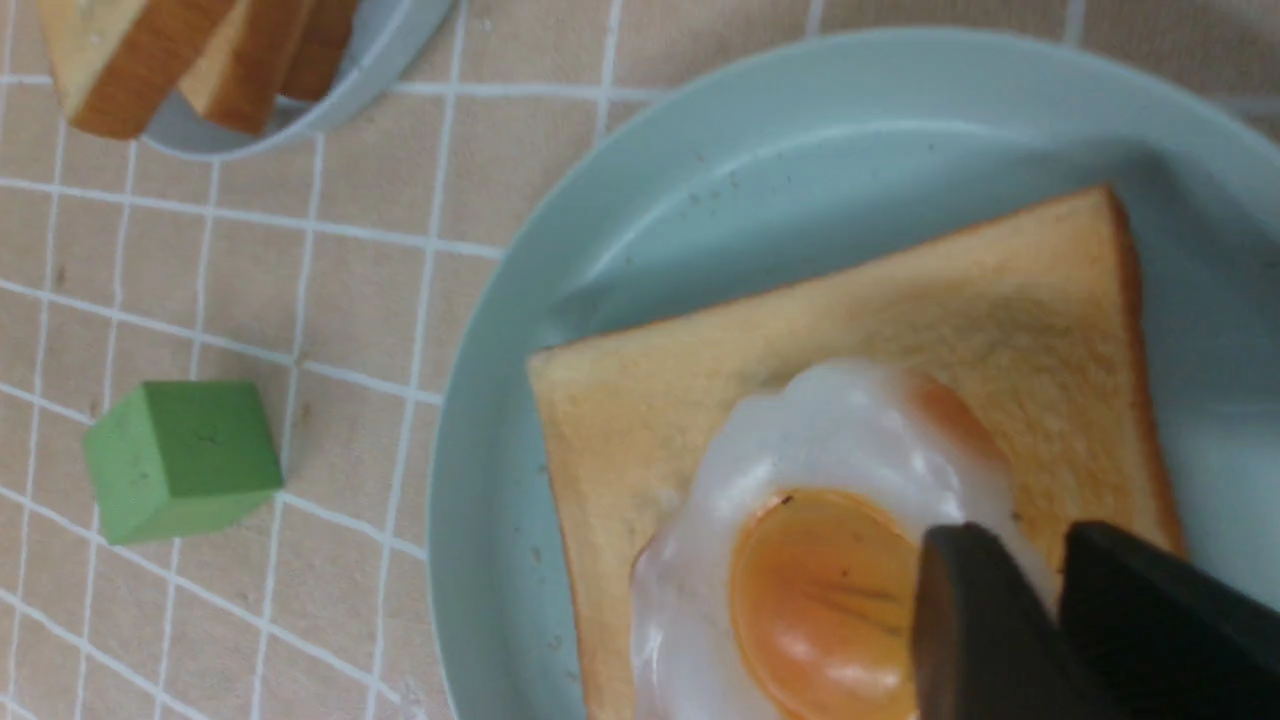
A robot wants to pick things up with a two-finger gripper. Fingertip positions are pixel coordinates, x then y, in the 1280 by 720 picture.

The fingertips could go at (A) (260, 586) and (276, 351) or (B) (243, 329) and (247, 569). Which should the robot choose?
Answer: B

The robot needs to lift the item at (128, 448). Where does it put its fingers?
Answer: [[208, 571], [216, 346]]

